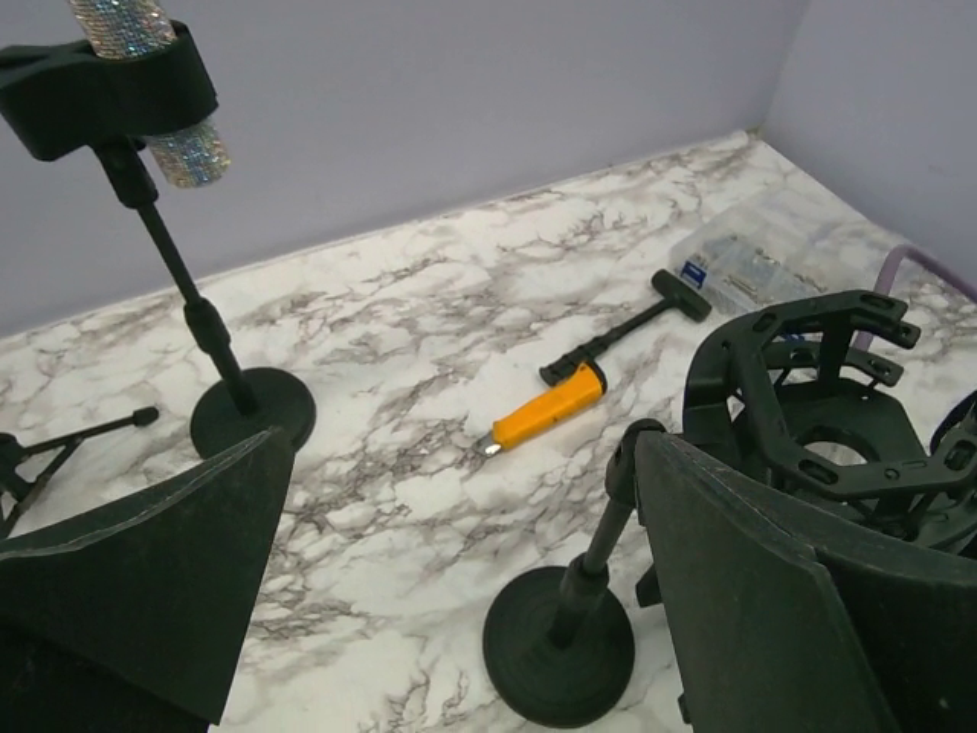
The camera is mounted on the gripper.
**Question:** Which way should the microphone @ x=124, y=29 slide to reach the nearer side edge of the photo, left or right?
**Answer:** left

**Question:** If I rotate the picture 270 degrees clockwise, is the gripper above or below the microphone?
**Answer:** above

